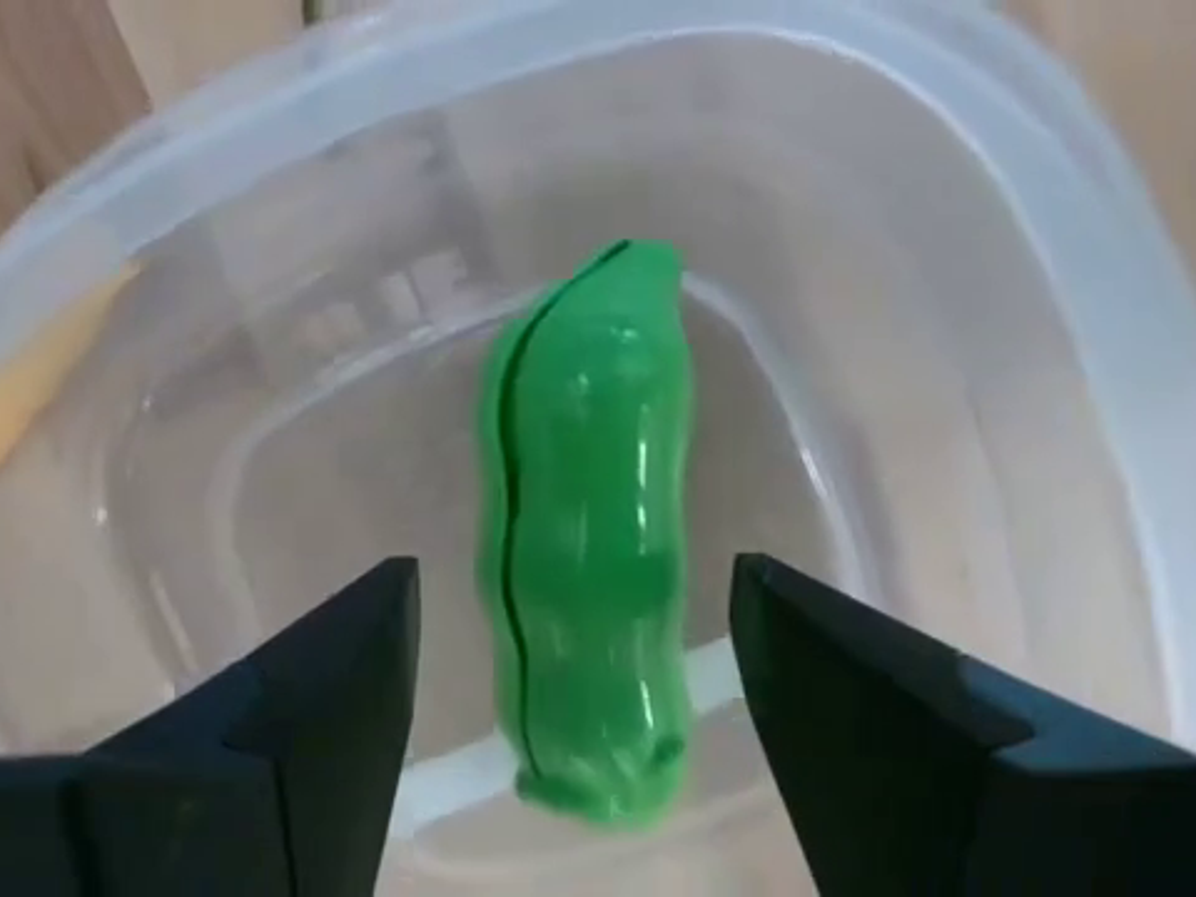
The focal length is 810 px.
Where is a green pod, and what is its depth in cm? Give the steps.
Location: (586, 561)
Opposite edges: (580, 815), (588, 260)
Apparent span = √((588 - 580)² + (815 - 260)²) = 555 px
Physical span ≈ 7.8 cm
Depth = focal length × physical span / apparent span = 810 × 7.8 / 555 = 11.4 cm
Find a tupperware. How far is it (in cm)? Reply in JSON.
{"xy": [992, 297], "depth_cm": 12.8}
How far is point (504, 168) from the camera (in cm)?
12.3
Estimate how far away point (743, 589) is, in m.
0.102
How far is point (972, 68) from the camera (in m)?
0.119
